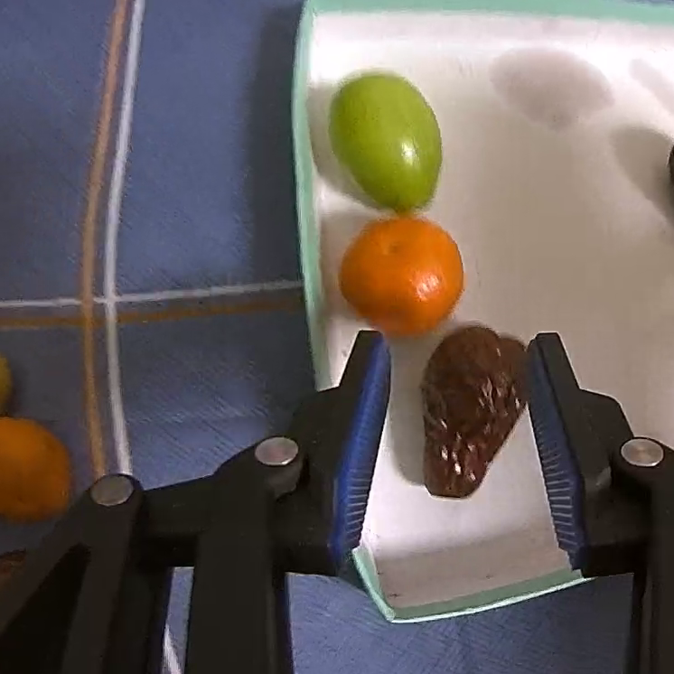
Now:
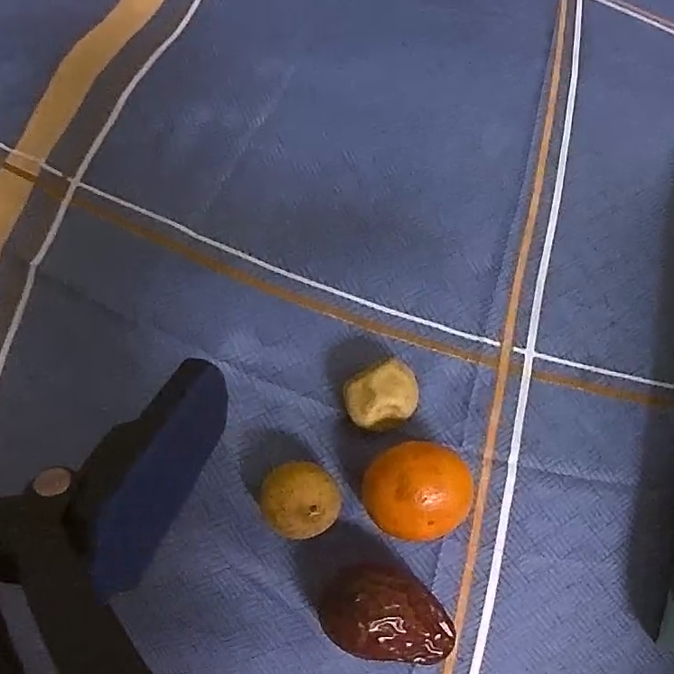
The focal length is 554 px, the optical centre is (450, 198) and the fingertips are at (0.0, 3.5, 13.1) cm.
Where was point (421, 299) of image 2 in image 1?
[6, 282]
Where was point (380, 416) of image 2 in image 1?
out of view
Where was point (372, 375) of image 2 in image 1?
out of view
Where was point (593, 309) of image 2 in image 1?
[173, 229]
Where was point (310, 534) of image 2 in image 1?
out of view
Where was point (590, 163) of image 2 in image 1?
[158, 81]
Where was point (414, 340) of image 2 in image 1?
[3, 324]
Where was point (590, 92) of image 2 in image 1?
[158, 13]
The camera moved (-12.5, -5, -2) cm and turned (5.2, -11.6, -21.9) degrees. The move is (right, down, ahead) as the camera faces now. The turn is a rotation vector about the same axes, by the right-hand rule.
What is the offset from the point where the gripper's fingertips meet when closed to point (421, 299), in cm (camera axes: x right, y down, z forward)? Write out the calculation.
Match in image 1: (6, 282)
Lens distortion: too large to triangulate
Depth ≈ 21.0 cm
Right of the camera = (x - centre x) * depth / focal length = (421 - 450) * 21.0 / 554 = -1.1 cm
Down from the camera = (y - centre y) * depth / focal length = (299 - 198) * 21.0 / 554 = 3.8 cm
From the fingertips = (right, down, depth) - fingertips = (-1.1, 3.8, 21.0) - (0.0, 3.5, 13.1) = (-1.1, 0.3, 7.9) cm
If I closed now, would that point be between the fingertips? no
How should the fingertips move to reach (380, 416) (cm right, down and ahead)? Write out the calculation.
Match in image 1: out of view, so can't triangulate
Depth ≈ 17.1 cm
Right of the camera ≈ -2.3 cm
Down from the camera ≈ 7.1 cm
From the fingertips = (right, down, depth) - fingertips = (-2.3, 7.1, 17.1) - (0.0, 3.5, 13.1) = (-2.3, 3.6, 4.0) cm
If I closed now, would that point be between the fingertips? no
